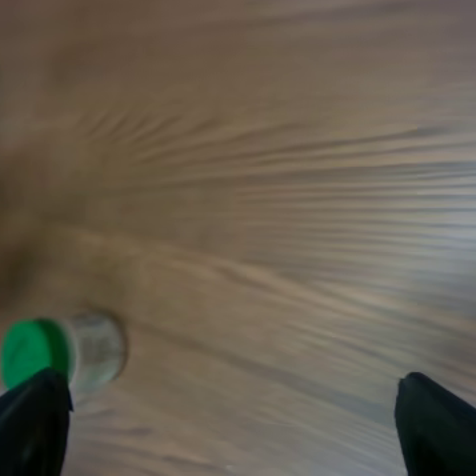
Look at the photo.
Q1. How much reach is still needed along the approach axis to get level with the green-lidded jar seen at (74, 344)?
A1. 9 inches

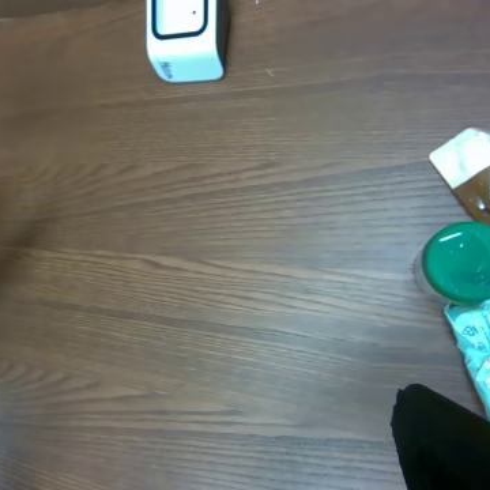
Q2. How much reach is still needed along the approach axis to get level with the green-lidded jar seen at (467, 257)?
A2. 10 inches

